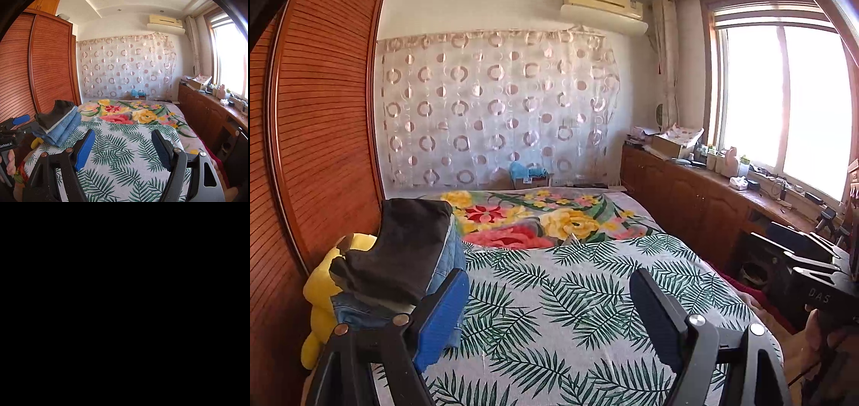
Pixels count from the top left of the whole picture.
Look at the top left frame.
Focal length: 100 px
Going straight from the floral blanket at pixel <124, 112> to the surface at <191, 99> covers 1.27 m.
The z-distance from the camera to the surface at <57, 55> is 0.88 m.
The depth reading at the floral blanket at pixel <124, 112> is 1.25 m.
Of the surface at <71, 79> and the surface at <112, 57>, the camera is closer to the surface at <71, 79>.
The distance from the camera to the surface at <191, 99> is 1.47 m.
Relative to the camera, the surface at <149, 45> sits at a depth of 1.74 m.
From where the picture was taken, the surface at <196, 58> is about 1.39 m away.
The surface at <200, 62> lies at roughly 1.38 m from the camera.
